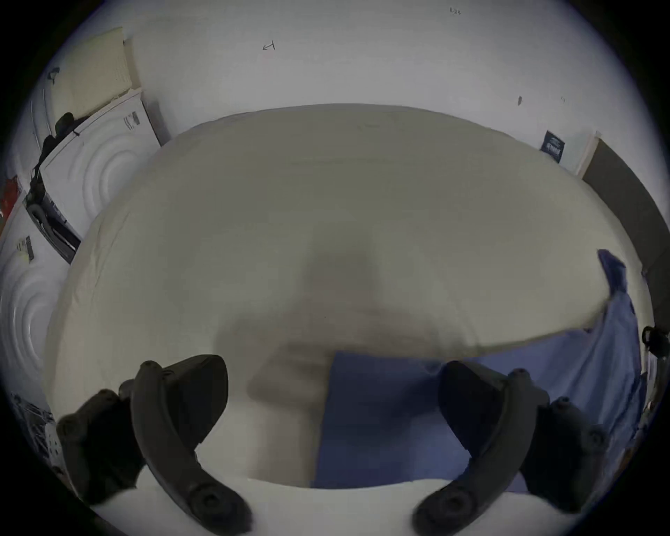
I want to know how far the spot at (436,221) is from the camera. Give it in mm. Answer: Looks like 164 mm.
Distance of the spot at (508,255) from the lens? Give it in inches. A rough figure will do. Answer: Around 5 in.
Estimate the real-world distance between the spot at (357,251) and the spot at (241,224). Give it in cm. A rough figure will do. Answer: Around 11 cm, point to point.
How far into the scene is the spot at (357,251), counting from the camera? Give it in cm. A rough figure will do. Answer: Roughly 15 cm from the viewpoint.
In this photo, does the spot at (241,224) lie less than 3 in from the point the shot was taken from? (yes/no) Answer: No
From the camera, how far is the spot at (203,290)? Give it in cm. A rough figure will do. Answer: The depth is 13 cm.
